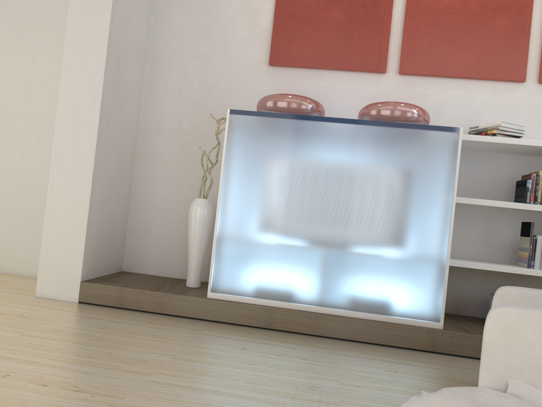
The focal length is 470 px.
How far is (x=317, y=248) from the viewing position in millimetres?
3343

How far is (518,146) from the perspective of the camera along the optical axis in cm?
346

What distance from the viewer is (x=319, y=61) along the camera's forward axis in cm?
403

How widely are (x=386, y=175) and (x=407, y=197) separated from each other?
21cm

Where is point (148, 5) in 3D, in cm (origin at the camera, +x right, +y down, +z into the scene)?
(-110, -177, 420)

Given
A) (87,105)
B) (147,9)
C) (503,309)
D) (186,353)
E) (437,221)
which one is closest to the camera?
(503,309)

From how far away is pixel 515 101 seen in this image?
12.6 feet

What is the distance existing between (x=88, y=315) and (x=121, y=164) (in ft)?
4.40

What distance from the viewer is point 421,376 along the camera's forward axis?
2.67 metres

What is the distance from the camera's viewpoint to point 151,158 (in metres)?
4.24

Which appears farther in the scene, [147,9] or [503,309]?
[147,9]

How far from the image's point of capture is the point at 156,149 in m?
4.23

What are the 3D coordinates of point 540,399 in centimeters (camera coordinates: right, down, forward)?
(100, 73, 175)

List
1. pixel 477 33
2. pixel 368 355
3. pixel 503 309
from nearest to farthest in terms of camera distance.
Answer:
pixel 503 309, pixel 368 355, pixel 477 33

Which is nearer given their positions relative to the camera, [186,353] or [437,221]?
[186,353]

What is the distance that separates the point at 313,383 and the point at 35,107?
12.0 ft

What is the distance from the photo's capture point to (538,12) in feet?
12.6

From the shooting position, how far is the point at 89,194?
3.55m

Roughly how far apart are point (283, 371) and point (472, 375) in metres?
1.18

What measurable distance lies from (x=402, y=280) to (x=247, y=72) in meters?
2.21

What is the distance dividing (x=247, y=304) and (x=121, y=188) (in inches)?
61.6

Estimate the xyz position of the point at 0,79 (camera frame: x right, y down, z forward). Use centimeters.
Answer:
(-257, -118, 447)

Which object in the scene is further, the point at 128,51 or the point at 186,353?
the point at 128,51
